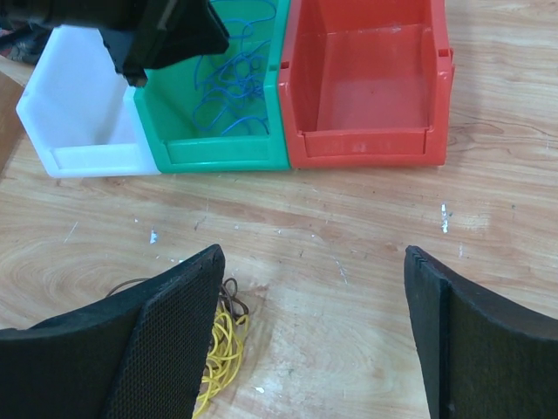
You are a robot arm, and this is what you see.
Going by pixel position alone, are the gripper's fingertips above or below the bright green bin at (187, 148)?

below

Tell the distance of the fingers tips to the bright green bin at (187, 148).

0.210m

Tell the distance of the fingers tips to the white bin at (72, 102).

0.353m

